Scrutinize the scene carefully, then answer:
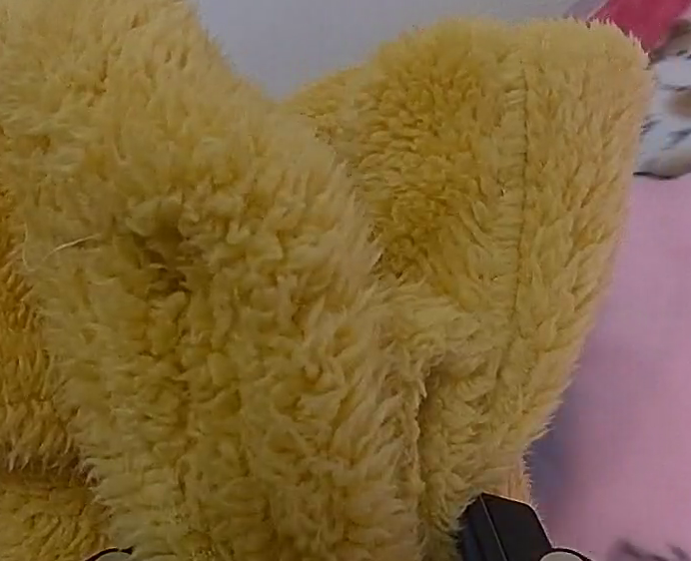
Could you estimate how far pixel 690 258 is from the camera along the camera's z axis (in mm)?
388

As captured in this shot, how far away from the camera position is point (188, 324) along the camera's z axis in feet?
0.279

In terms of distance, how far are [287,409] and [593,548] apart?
1.042 feet

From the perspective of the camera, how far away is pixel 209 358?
0.275ft

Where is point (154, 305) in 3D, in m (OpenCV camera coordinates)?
(-0.027, 0.004, 0.086)

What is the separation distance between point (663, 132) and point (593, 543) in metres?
0.346

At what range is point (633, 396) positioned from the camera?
0.361m

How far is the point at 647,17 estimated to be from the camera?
0.576 m

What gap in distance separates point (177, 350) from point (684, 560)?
1.044 feet

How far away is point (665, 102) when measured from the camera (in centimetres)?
49.1

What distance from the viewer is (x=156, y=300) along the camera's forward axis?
0.282 feet

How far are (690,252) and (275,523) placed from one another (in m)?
0.407

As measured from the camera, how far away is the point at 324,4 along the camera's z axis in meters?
0.732

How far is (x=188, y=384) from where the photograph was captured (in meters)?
0.085

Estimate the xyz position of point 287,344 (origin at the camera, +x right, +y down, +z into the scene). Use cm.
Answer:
(-0.8, 0.9, 8.2)

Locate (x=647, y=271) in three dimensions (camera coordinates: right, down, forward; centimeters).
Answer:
(21.8, -0.9, 40.9)
